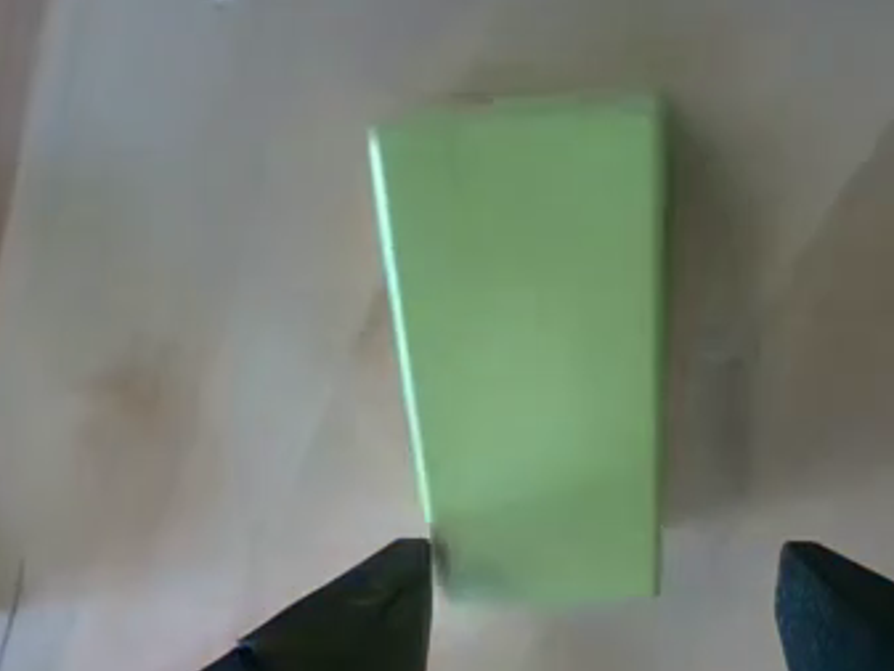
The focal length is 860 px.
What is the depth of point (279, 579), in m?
0.130
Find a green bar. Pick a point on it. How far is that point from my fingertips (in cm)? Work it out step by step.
Where the fingertips would meet: pixel (621, 585), depth ≈ 11.0 cm
Green bar: pixel (521, 200), depth ≈ 8.7 cm
Ahead = object depth - fingertip depth = 8.7 - 11.0 = -2.3 cm
Right of the fingertips ≈ -1.2 cm
Down from the fingertips ≈ -4.3 cm
Distance = sqrt(ahead^2 + right^2 + down^2) = sqrt((-2.3)^2 + (-1.2)^2 + (-4.3)^2) = 5.0 cm
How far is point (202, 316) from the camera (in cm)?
10.9
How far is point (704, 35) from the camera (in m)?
0.092
